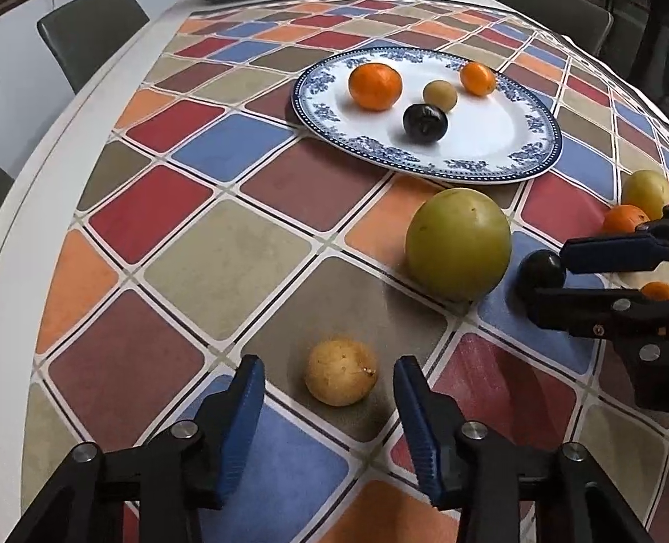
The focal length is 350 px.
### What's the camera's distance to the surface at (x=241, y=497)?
The distance between the camera and the surface at (x=241, y=497) comes out to 10.9 centimeters.

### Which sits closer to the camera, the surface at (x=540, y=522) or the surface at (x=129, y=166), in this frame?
In this photo, of the surface at (x=540, y=522) and the surface at (x=129, y=166), the one closer to the camera is the surface at (x=540, y=522).

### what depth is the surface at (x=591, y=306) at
The picture puts the surface at (x=591, y=306) at a depth of 10.1 centimeters.

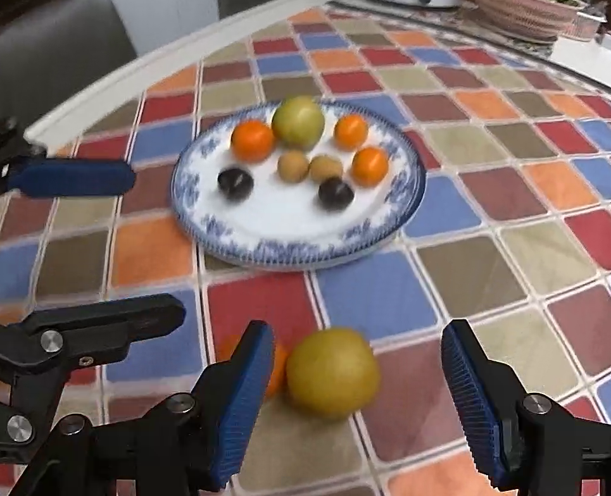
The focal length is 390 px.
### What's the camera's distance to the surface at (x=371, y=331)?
The distance between the camera and the surface at (x=371, y=331) comes out to 24.1 centimeters.

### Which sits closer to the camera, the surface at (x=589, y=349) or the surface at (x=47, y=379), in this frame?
In this photo, of the surface at (x=589, y=349) and the surface at (x=47, y=379), the one closer to the camera is the surface at (x=47, y=379).

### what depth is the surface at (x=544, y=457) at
The picture puts the surface at (x=544, y=457) at a depth of 5.8 centimeters.

